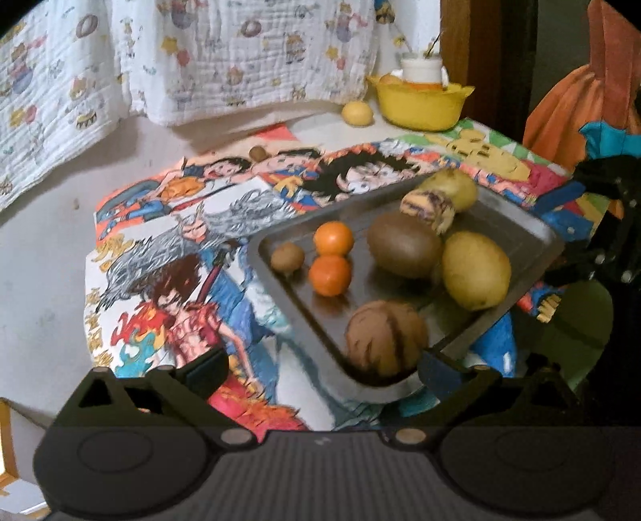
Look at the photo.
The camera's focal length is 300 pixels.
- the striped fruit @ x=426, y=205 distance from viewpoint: 0.252m
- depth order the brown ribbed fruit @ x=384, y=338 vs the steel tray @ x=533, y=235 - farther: the steel tray
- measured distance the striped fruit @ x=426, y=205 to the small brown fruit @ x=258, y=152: 0.298m
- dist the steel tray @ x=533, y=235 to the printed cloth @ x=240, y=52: 0.490m
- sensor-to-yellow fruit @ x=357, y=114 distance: 0.522m
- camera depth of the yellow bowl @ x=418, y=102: 0.454m
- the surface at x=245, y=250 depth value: 0.280m
